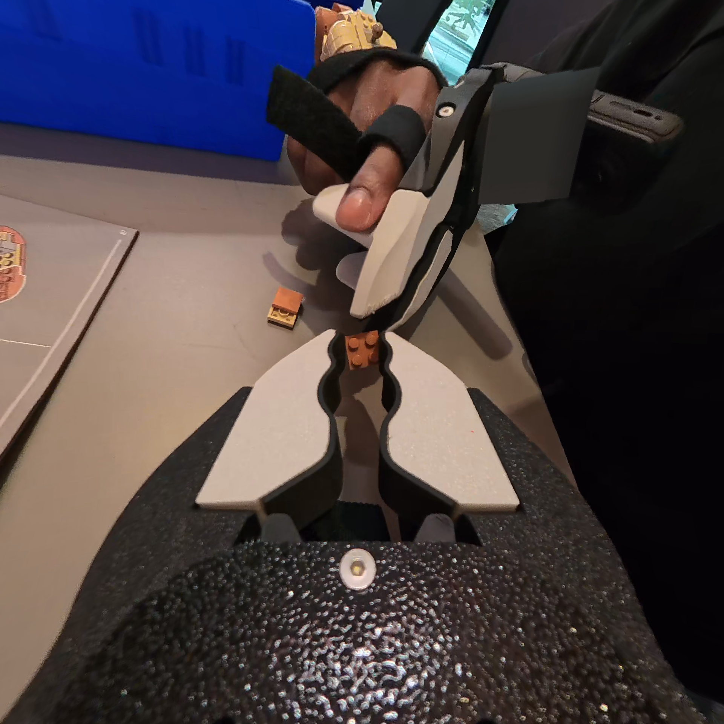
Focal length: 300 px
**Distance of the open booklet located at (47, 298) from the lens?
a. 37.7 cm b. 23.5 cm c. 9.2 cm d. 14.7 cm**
d

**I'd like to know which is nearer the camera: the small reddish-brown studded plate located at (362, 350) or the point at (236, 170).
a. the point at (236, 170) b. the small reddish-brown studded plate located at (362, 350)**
b

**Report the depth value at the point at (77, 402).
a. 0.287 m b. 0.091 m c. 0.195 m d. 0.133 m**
d

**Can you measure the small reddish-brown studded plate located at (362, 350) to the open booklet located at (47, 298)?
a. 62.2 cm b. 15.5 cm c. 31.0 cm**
b

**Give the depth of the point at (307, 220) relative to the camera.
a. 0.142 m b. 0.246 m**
b

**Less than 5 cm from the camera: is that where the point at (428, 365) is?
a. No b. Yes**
a

